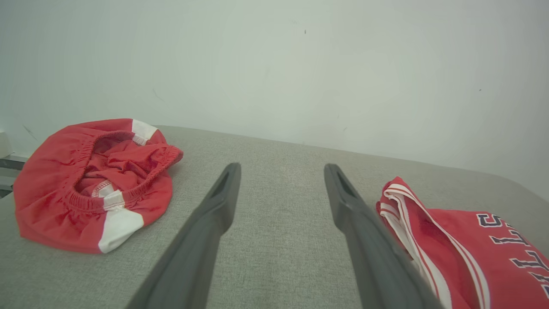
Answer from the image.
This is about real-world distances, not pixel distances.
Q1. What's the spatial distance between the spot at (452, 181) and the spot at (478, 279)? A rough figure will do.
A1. 12 inches

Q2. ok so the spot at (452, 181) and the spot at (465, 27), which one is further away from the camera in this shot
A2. the spot at (465, 27)

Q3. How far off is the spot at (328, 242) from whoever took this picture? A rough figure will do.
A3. 9 inches

